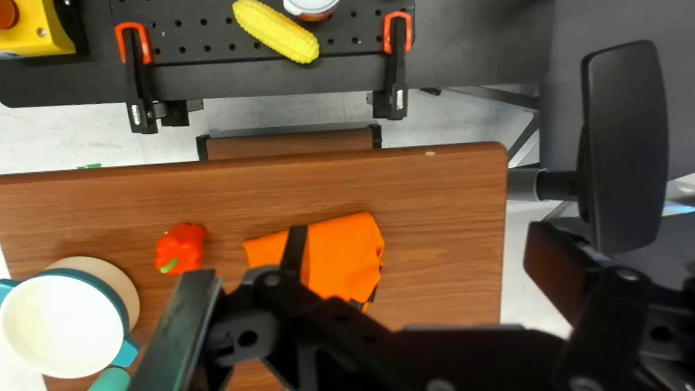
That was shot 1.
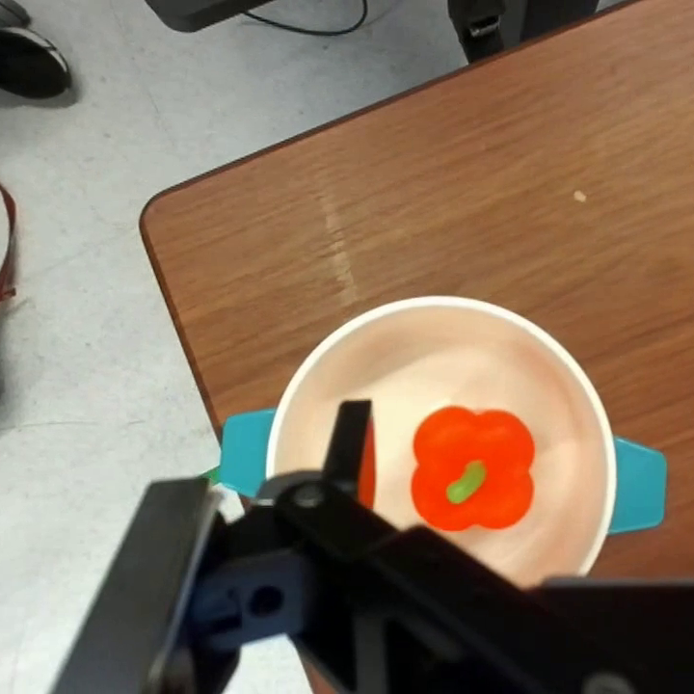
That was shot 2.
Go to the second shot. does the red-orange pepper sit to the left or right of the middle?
right

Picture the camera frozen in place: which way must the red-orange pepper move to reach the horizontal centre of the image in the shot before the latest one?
right

